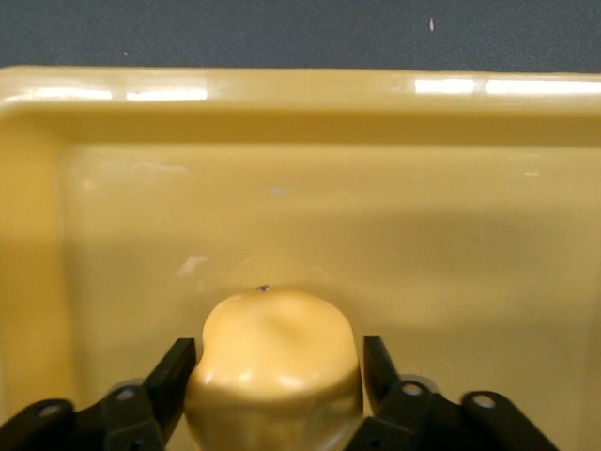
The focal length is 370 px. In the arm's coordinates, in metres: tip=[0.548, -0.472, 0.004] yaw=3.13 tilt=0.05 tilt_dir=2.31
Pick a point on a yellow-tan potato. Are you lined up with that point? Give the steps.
Yellow-tan potato: at (272, 357)
Going straight down, the gripper lands at: (280, 367)
Offset right in the image ≈ -0.001 m
Offset up in the image ≈ 0.026 m
Image right, in the arm's axes = (cos(yaw), sin(yaw)) = (cos(3.13), sin(3.13)) = (-1.000, 0.012)
Image up, in the arm's axes = (-sin(yaw), cos(yaw)) = (-0.012, -1.000)
Move = offset right × image right + offset up × image up = -0.001 × (-1.000, 0.012) + 0.026 × (-0.012, -1.000) = (0.001, -0.026) m
Target = tip + move = (0.548, -0.472) + (0.001, -0.026) = (0.549, -0.498) m
Length of the move = √(0.001² + (-0.026)²) = 0.026 m
Lined up (within 0.02 m)? 0.026 ≥ 0.02, so no
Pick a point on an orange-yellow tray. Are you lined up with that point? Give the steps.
Orange-yellow tray: at (283, 95)
Going straight down, the gripper lands at: (280, 367)
Offset right in the image ≈ 0.005 m
Offset up in the image ≈ 0.116 m
Image right, in the arm's axes = (cos(yaw), sin(yaw)) = (cos(3.13), sin(3.13)) = (-1.000, 0.012)
Image up, in the arm's axes = (-sin(yaw), cos(yaw)) = (-0.012, -1.000)
Move = offset right × image right + offset up × image up = 0.005 × (-1.000, 0.012) + 0.116 × (-0.012, -1.000) = (-0.006, -0.116) m
Target = tip + move = (0.548, -0.472) + (-0.006, -0.116) = (0.542, -0.588) m
Length of the move = √((-0.006)² + (-0.116)²) = 0.116 m
Lined up (within 0.02 m)? 0.116 ≥ 0.02, so no
